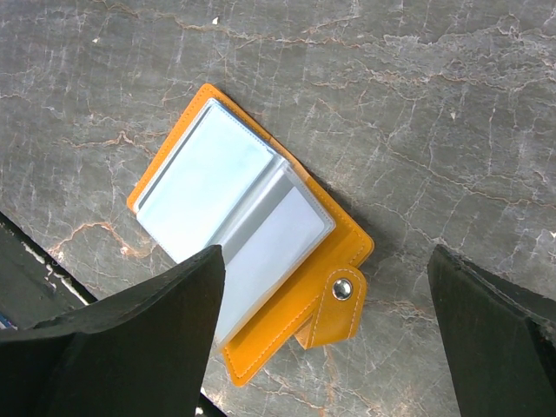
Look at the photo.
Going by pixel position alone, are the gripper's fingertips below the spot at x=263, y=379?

no

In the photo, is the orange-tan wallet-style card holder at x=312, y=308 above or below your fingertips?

below

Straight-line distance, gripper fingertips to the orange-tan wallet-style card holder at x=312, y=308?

approx. 5.0 centimeters

